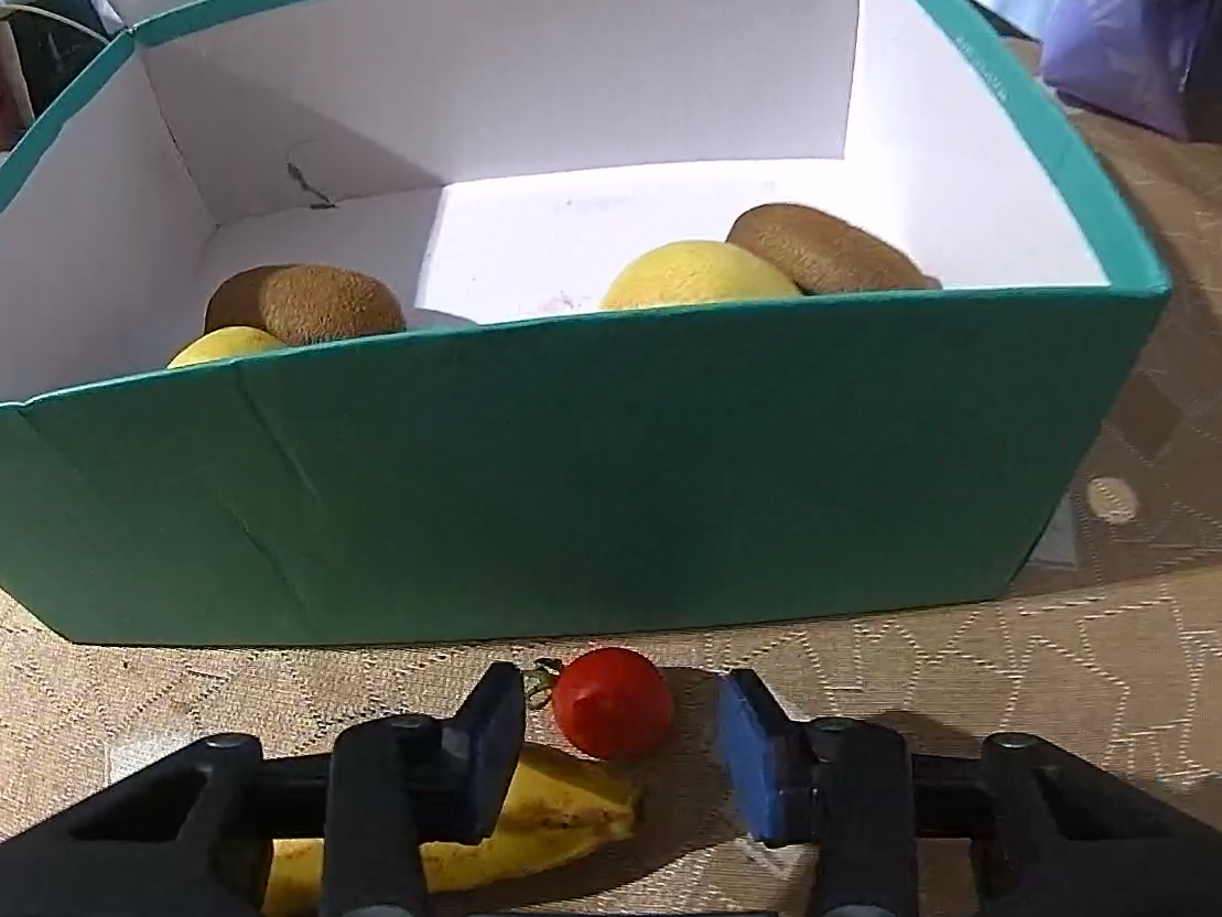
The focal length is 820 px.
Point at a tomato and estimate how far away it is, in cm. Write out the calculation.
Location: (611, 694)
Edges: (557, 722), (666, 686)
Size in the image = sqrt((666 - 557)^2 + (722 - 686)^2) = 115 px
Actual size ≈ 2.6 cm
Depth = focal length * actual size / size in the image = 820 * 2.6 / 115 = 18.5 cm
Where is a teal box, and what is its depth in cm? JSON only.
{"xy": [483, 122], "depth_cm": 30.0}
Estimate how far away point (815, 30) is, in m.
0.266
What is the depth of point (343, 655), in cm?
20.9
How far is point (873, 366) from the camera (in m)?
0.127
